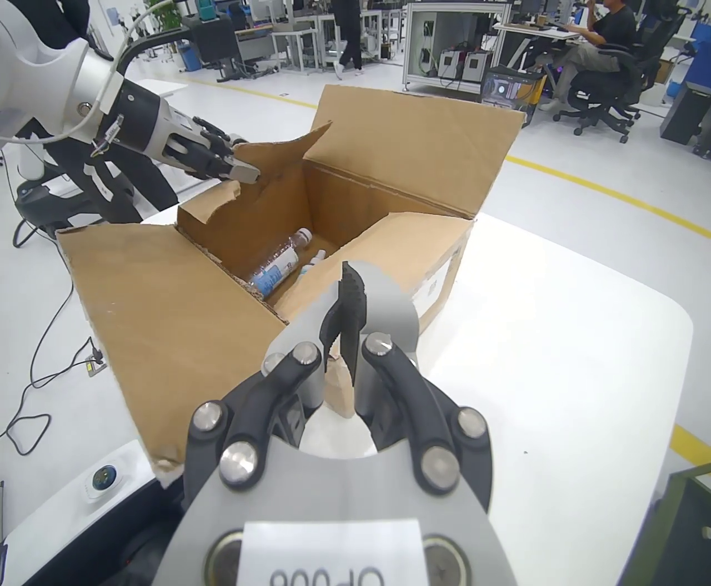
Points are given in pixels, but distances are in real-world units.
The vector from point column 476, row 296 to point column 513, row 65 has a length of 3.13 meters.
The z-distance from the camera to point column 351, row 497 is 0.05 meters.
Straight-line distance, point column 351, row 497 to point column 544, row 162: 2.57 meters.
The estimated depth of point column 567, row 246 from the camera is 1.31 meters.
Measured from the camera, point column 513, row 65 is 2.29 meters away.
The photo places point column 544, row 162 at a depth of 1.89 meters.
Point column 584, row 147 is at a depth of 2.02 meters.
